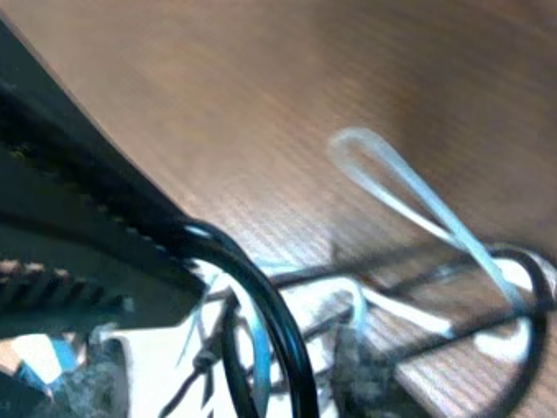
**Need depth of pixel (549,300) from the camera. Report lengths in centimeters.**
Roughly 20.8cm.

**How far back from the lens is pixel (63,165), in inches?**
I'd estimate 3.9in.

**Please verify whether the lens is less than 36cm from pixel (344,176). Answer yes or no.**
yes

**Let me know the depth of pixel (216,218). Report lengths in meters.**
0.264m, roughly.

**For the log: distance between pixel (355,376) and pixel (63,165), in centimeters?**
Somewhere around 6.5cm.

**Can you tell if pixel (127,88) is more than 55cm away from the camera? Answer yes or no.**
no

